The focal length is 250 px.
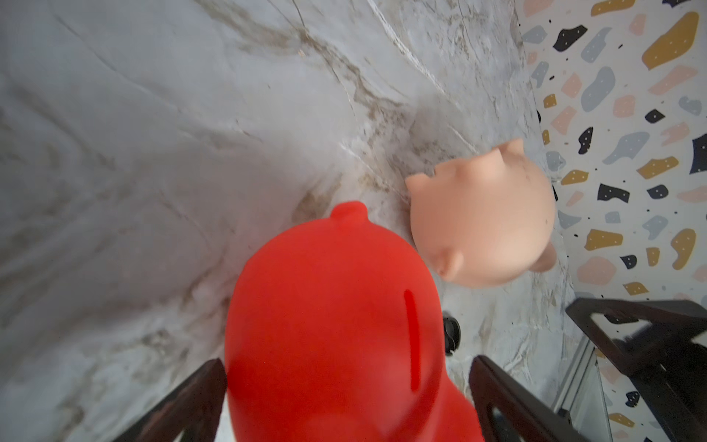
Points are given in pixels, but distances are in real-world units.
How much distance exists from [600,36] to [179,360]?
0.68 metres

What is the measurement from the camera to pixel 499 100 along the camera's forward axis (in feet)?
1.22

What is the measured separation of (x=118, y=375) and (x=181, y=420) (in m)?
0.08

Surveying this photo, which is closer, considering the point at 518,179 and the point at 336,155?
the point at 518,179

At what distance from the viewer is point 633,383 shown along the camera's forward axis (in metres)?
0.19

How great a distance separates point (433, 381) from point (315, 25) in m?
0.24

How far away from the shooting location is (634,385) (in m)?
0.19

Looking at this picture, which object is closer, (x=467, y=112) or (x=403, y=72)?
(x=403, y=72)

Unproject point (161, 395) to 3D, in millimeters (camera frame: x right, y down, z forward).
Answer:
(-95, 79, 126)

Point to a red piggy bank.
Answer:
(324, 305)

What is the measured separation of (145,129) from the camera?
0.13m

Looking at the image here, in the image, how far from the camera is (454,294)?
27.0 centimetres

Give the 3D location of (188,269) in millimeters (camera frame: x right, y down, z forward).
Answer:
(-89, 21, 137)

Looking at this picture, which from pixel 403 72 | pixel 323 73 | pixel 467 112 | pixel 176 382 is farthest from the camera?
pixel 467 112

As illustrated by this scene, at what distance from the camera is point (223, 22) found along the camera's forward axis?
159 mm

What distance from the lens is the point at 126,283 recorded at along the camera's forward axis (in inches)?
4.82

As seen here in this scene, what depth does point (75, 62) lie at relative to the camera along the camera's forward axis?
0.391ft

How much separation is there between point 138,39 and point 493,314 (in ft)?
1.30
